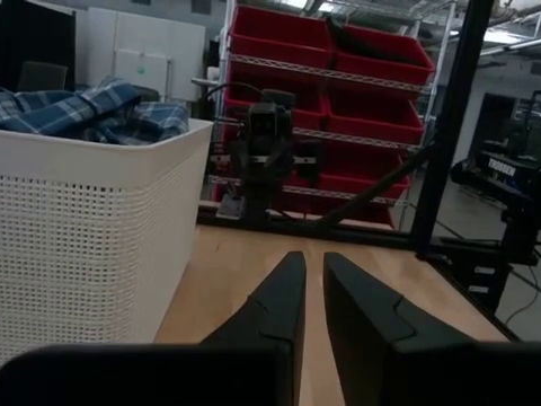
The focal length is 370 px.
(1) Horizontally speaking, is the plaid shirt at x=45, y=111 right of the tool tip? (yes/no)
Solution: No
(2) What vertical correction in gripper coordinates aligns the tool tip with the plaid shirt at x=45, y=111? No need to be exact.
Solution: Up by 3 cm
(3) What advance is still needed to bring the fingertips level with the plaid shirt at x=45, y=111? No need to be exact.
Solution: Roughly 16 cm
